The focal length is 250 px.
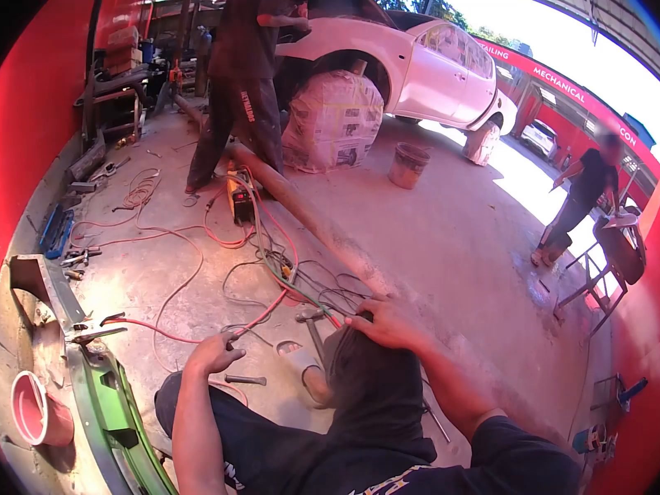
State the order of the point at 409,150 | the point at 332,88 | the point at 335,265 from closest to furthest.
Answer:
the point at 335,265
the point at 332,88
the point at 409,150

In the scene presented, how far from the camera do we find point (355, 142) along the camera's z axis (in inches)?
73.92

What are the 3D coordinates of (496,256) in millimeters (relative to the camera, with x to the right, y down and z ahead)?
(1290, 57, 1648)

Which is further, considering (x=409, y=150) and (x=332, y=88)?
(x=409, y=150)

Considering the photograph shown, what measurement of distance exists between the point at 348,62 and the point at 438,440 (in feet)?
7.09

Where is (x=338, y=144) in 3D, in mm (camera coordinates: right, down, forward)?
(58, -778, 1783)

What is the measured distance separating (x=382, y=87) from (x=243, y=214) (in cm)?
154.2

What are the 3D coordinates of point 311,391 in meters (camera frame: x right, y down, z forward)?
(-0.060, 0.456, 0.710)

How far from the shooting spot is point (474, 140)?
2.97 meters

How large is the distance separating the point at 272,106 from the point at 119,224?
1.12 m

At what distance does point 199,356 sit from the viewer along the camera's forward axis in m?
0.39

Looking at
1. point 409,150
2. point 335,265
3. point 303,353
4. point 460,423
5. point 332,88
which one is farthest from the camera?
point 409,150

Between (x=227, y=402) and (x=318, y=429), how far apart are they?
1.228 ft

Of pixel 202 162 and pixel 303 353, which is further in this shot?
pixel 202 162

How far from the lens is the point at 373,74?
1.74 metres

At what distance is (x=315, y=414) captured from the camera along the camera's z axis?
2.321 feet

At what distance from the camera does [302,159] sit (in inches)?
70.38

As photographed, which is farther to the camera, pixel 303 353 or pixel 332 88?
pixel 332 88

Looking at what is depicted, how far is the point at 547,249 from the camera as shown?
70.72 inches

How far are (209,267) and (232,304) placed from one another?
235mm

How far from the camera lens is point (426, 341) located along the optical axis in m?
0.36

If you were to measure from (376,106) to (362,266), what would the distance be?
4.656 ft

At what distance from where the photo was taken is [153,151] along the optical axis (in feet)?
5.70
